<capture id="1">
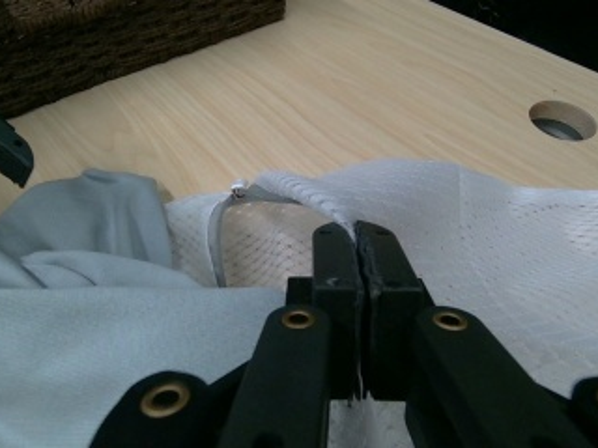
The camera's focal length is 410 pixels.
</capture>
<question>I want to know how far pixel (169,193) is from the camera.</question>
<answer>27 centimeters.</answer>
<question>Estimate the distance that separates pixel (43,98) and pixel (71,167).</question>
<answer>9 centimeters.</answer>
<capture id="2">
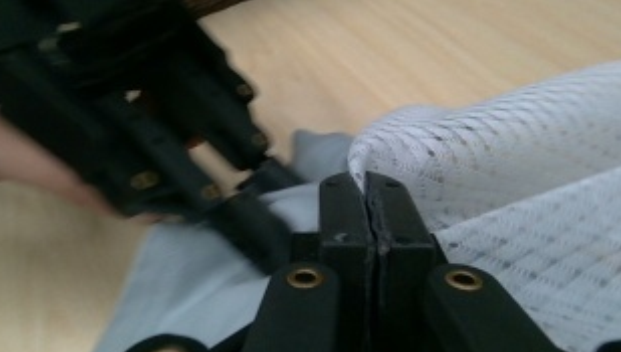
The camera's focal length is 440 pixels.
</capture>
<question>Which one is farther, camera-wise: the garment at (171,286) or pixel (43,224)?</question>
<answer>Pixel (43,224).</answer>
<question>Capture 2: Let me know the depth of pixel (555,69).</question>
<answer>28 centimeters.</answer>
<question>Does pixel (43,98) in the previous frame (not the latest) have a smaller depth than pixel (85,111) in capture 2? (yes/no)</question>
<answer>No.</answer>
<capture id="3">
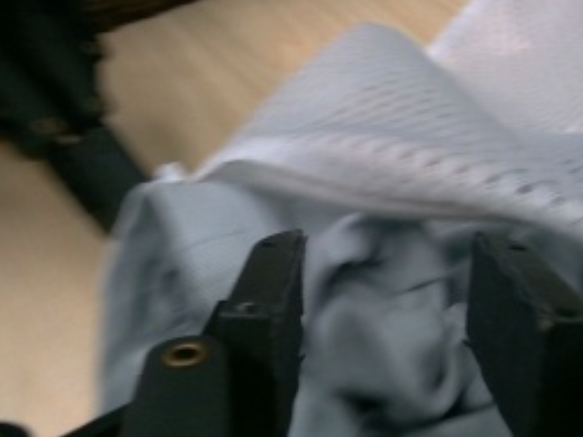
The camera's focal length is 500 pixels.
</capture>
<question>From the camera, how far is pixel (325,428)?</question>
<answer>14 centimeters.</answer>
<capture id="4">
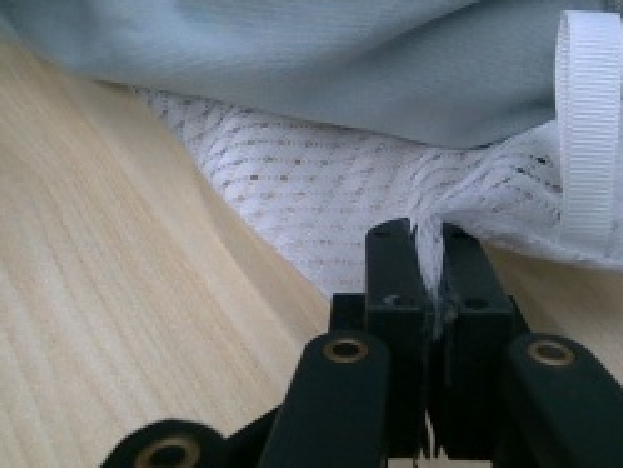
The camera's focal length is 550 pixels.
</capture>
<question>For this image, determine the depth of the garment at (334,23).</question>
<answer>11 centimeters.</answer>
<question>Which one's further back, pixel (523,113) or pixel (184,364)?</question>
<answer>Pixel (184,364).</answer>
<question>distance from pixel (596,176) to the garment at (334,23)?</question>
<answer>6 centimeters.</answer>
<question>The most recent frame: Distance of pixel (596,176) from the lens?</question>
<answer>9 centimeters.</answer>
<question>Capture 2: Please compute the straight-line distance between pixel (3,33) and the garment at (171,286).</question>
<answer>12 centimeters.</answer>
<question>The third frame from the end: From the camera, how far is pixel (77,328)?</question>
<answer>21 centimeters.</answer>
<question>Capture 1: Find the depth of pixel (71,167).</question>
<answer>29 centimeters.</answer>
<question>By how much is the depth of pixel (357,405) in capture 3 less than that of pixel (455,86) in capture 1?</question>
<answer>19 centimeters.</answer>
